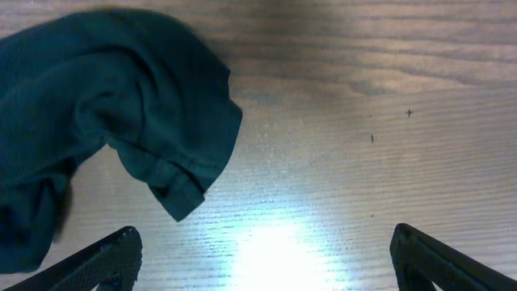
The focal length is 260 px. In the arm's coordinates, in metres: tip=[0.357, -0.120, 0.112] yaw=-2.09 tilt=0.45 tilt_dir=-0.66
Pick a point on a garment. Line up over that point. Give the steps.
Garment: at (114, 80)
Spot straight below the gripper: (249, 184)
Error right in the picture ≈ -0.094 m
Error up in the picture ≈ 0.076 m
Picture right, in the arm's axes = (cos(yaw), sin(yaw)) = (cos(-2.09), sin(-2.09)) = (-0.496, -0.868)
Picture up, in the arm's axes = (-sin(yaw), cos(yaw)) = (0.868, -0.496)
Move = error right * picture right + error up * picture up = -0.094 * (-0.496, -0.868) + 0.076 * (0.868, -0.496) = (0.113, 0.044) m
Target = tip + move = (0.357, -0.120) + (0.113, 0.044) = (0.470, -0.076) m
Length of the move = sqrt(0.113^2 + 0.044^2) = 0.121 m
Lined up before moving (within 0.02 m)? 0.121 >= 0.02, so no
